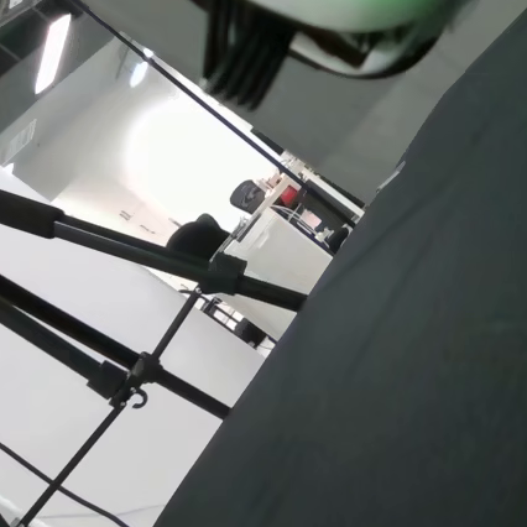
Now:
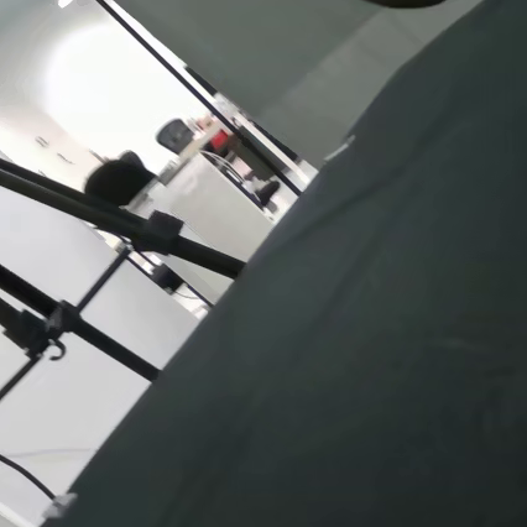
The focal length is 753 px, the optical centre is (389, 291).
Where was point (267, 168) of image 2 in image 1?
[337, 218]
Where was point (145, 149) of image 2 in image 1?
[220, 212]
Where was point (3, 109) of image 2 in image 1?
[87, 188]
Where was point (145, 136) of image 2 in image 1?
[220, 200]
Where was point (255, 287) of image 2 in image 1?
[318, 312]
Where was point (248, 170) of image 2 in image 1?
[318, 221]
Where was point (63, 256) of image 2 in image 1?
[149, 318]
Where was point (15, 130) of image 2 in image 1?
[100, 206]
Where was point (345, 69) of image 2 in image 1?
[401, 110]
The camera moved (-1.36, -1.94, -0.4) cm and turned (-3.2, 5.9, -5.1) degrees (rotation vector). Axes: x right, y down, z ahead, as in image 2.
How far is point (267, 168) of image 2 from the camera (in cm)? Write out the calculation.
Same point in image 1: (337, 218)
Lens distortion: small
With the camera's turn undone = (337, 218) rotated by (3.2, -5.9, 5.1) degrees = (266, 166)
Disparity in y = 166 - 168 = -2 px, too small to triangulate
Depth ~ 418.0 cm
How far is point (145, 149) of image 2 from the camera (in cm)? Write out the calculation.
Same point in image 1: (220, 212)
Lens distortion: small
With the camera's turn undone = (220, 212) rotated by (3.2, -5.9, 5.1) degrees = (145, 147)
Disparity in y = 147 - 149 = -2 px, too small to triangulate
Depth ~ 556.2 cm
